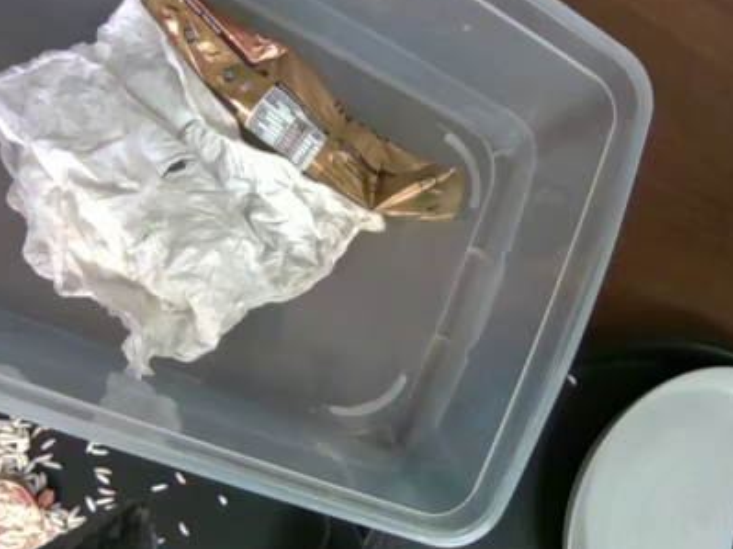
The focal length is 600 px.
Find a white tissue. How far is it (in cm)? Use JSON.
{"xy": [186, 232], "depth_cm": 22.7}
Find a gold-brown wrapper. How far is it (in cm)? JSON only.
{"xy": [263, 81], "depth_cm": 24.3}
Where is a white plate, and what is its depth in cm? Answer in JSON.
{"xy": [717, 439], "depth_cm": 35.2}
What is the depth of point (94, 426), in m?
0.163
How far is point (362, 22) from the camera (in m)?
0.274
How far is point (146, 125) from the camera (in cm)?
22.5
